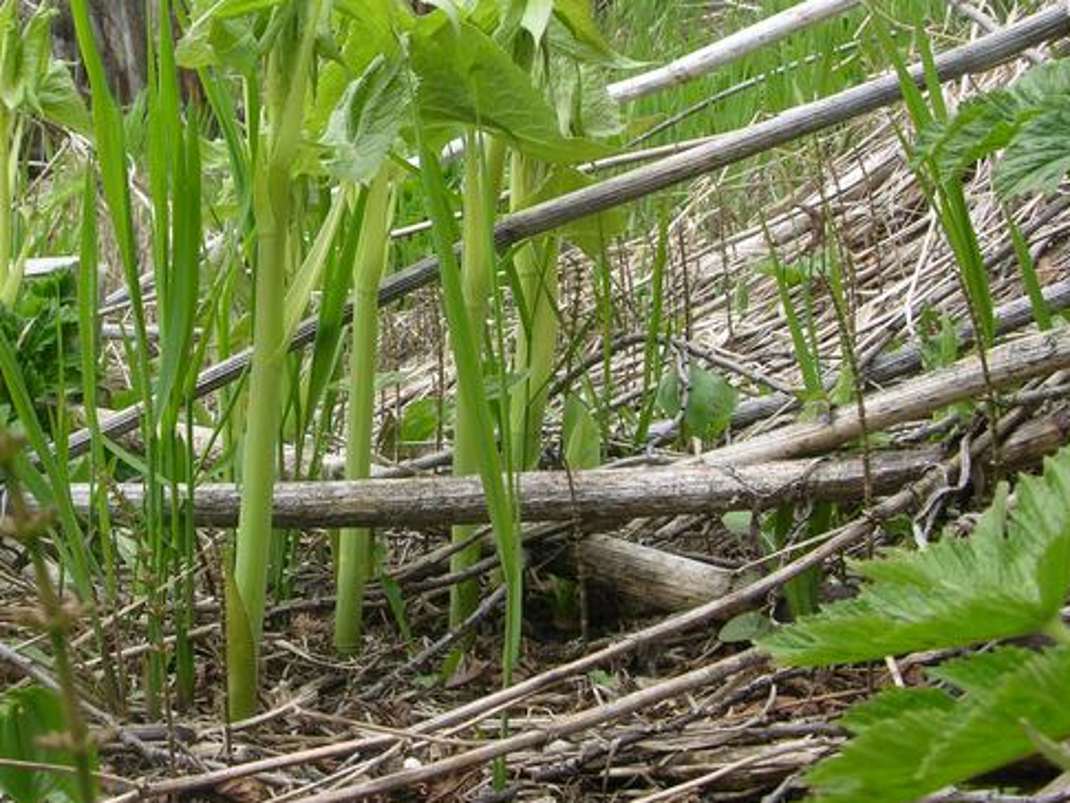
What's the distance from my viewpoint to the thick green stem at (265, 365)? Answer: 104.4 cm
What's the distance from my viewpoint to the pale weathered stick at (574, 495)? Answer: 112.0 cm
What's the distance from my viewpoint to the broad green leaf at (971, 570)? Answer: 76.2 cm
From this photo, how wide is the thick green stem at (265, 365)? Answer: 1.7 cm
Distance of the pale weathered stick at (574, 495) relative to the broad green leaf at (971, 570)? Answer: 37.1 cm
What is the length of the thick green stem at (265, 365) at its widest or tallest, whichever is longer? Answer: 35.7 cm
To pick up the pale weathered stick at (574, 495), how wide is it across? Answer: 3.0 cm
